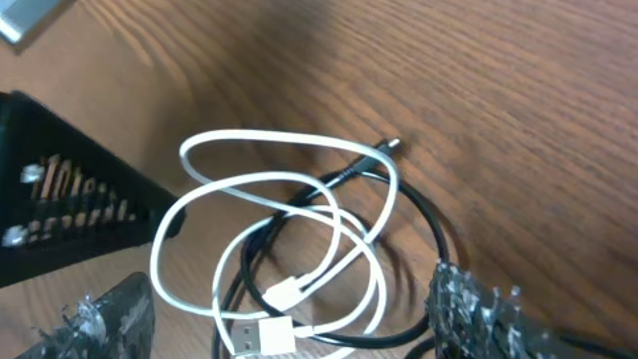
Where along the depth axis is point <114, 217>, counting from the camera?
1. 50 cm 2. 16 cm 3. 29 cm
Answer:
2
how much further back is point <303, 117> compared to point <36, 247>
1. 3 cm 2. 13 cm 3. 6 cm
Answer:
2
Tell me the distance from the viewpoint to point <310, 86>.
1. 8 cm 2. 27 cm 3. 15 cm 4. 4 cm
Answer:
2
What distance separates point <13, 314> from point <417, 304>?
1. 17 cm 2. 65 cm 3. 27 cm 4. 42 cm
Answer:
3
